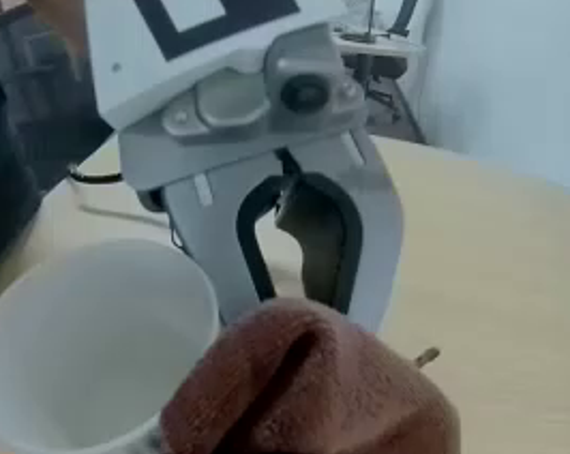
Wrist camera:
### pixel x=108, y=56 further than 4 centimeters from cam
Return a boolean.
True

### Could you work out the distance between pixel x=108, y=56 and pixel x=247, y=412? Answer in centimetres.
12.1

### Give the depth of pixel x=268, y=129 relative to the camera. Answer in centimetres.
12.8

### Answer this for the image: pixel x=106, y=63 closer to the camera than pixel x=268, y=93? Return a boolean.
True

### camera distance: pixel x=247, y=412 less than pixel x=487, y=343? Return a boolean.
True

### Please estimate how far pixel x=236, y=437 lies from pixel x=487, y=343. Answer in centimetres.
22.4

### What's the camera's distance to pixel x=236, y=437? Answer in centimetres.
8.5

